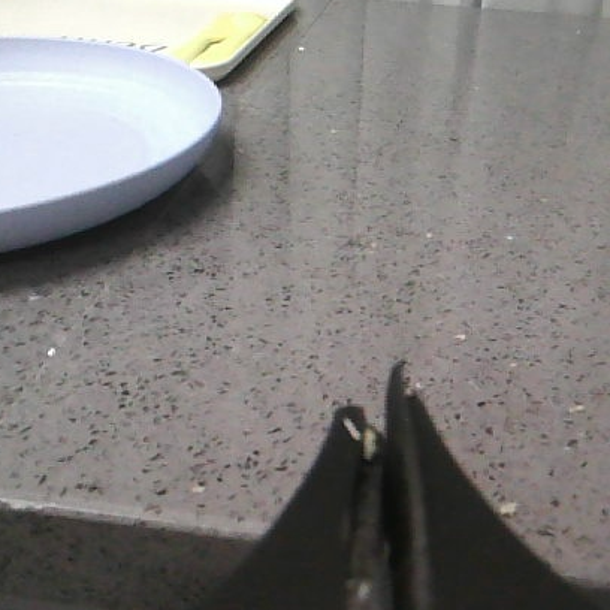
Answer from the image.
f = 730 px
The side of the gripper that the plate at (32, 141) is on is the left.
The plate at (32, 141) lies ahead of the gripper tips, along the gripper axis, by 26.4 centimetres.
